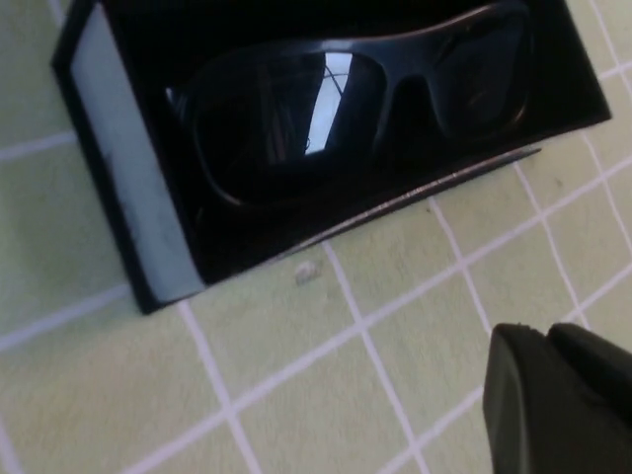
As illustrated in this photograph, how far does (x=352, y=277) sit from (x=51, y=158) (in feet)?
0.284

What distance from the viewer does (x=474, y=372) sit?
191 millimetres

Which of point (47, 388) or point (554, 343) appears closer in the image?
point (554, 343)

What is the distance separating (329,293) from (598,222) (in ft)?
0.451

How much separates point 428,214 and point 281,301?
5.8 cm

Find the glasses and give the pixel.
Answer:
(345, 98)

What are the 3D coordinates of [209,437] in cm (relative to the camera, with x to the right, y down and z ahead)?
(-2.6, 4.9, 15.2)

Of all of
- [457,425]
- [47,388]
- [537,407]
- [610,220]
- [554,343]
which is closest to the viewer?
[537,407]

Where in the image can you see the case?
(128, 198)

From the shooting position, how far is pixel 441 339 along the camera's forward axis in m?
0.185

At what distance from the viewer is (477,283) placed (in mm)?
194

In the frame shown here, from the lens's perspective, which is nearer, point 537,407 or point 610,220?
point 537,407

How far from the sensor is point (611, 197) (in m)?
0.255

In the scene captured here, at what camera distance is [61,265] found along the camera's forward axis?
146mm

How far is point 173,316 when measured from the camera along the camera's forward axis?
0.153 m

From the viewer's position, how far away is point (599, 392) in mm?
87

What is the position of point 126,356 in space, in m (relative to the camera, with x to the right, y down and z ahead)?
(-0.045, 0.027, 0.147)

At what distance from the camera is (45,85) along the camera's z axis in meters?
0.154

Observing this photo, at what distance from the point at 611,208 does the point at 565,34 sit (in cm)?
8.9
